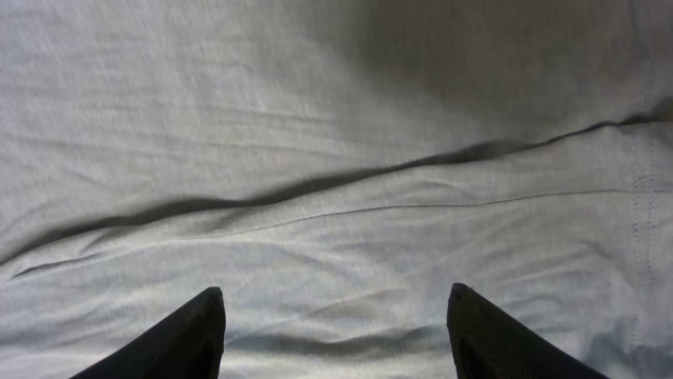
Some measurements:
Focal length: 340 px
In this picture, how far from the camera is the surface at <264, 152>? [mm] 184 millimeters
What depth does the camera see the surface at <610, 253> at? [mm] 179 millimeters
If I'm looking through this camera, how far away is the surface at <157, 103>? [mm] 183 millimeters
